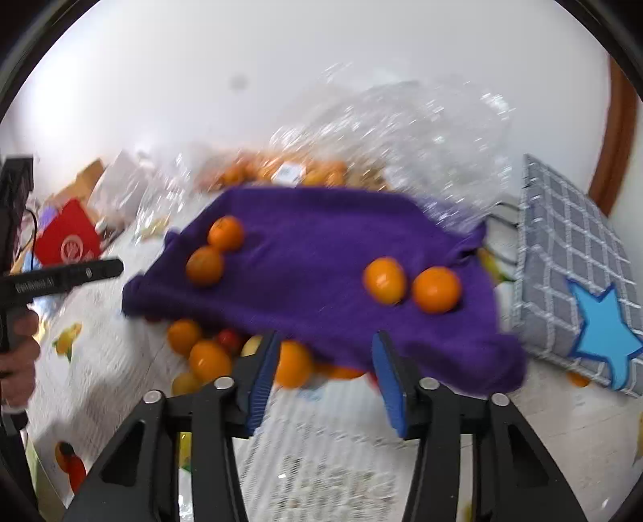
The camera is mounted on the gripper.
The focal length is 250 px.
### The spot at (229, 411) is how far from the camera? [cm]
6.5 centimeters.

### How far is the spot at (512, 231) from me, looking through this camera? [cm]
27.6 centimeters.

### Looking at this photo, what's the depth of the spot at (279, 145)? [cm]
40.3 centimeters.

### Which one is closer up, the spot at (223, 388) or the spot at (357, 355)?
The spot at (223, 388).

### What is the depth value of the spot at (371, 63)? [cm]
29.6 centimeters.

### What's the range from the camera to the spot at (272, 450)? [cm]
13.3 centimeters.

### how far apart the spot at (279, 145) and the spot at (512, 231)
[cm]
41.2 centimeters.

